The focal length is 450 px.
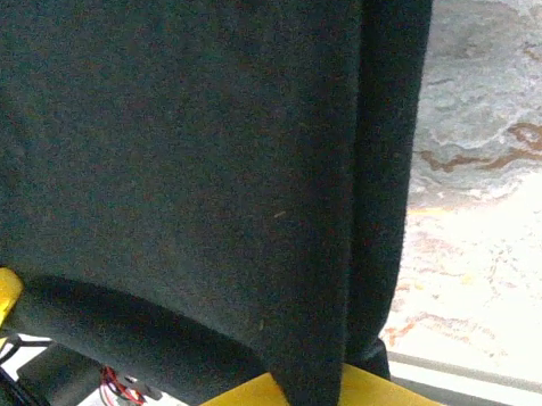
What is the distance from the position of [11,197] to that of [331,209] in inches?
7.67

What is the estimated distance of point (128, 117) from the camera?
6.67 inches

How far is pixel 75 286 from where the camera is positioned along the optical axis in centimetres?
22.3

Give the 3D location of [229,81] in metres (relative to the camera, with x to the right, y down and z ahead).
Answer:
(-0.012, -0.036, 0.135)

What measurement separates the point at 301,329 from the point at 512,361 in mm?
96

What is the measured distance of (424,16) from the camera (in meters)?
0.10

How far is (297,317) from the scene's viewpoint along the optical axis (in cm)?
9.5

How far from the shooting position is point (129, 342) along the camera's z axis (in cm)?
19.0

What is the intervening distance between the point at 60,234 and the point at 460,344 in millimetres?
185

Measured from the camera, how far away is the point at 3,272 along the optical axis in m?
0.25

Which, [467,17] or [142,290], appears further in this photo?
[142,290]

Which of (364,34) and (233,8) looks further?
(233,8)

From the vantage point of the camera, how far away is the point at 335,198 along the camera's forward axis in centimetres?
10.6

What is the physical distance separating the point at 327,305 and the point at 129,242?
0.386 feet

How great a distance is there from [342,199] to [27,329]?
0.21 m

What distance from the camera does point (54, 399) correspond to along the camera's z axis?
1.310ft

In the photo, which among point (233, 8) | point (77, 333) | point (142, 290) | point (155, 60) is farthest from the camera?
point (77, 333)

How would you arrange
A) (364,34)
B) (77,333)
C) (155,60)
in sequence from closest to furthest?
1. (364,34)
2. (155,60)
3. (77,333)

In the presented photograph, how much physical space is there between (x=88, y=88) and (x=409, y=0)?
128 millimetres

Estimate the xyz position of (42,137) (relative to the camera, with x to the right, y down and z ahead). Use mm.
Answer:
(-101, -29, 208)

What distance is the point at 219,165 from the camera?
14.6cm

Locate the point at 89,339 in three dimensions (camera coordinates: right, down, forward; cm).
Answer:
(-8.2, 6.3, 20.7)

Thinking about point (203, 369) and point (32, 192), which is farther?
point (32, 192)
